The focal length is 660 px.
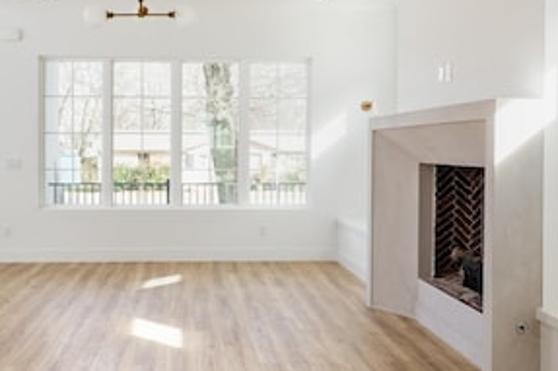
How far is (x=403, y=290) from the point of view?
17.5 feet

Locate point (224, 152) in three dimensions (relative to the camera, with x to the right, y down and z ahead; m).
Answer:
(-0.64, -0.39, 7.55)

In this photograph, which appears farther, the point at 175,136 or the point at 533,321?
the point at 175,136

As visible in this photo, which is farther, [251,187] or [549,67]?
[251,187]

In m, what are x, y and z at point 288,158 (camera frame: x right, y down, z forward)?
(0.09, -0.32, 7.67)

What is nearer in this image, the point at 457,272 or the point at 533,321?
the point at 533,321

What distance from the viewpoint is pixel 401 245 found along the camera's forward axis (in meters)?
5.32

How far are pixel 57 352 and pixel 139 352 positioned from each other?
51cm

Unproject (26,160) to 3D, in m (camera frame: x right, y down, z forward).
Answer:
(-2.84, -0.28, 7.13)

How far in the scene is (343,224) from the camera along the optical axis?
737 centimetres

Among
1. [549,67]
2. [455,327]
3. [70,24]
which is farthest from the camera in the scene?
[70,24]

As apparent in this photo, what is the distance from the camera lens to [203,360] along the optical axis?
3.96 m

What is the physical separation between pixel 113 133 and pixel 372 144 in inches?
132

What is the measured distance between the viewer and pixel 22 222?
716 centimetres

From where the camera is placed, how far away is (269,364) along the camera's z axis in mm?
3939

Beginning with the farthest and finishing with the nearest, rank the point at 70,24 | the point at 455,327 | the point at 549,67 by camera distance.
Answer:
the point at 70,24 → the point at 455,327 → the point at 549,67

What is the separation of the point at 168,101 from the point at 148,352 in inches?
155

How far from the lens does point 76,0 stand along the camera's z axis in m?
7.13

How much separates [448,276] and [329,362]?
1.38 m

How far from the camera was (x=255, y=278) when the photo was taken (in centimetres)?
653

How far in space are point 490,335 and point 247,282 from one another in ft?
10.7

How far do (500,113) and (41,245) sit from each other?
18.0 feet

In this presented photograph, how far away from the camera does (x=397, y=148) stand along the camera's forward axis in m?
5.18
